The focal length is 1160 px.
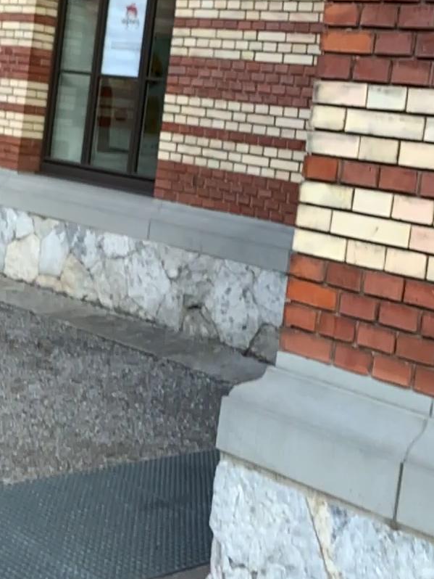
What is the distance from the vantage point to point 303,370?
10.6 feet

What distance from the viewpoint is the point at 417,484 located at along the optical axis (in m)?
2.91

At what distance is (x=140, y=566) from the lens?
4.21 metres

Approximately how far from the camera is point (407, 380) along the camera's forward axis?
3.03m

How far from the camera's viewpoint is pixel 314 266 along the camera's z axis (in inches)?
126

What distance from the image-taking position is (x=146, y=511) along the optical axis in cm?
479

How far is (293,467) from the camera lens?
3.16m

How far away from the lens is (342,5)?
10.3ft

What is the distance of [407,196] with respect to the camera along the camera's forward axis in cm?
301
